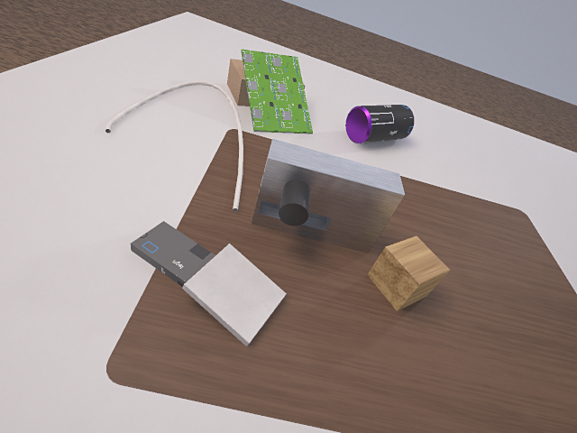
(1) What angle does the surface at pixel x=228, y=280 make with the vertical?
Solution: 76°
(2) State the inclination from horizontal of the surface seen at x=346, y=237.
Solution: 90°
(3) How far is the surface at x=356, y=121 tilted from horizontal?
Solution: 90°
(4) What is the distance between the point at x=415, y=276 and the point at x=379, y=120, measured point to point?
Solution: 344 mm
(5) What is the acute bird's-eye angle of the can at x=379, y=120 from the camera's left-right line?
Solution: 30°
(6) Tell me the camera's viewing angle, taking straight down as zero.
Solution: 49°
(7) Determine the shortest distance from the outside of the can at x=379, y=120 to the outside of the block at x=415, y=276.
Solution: 263 mm
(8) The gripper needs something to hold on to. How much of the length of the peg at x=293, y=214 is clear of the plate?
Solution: 40 mm
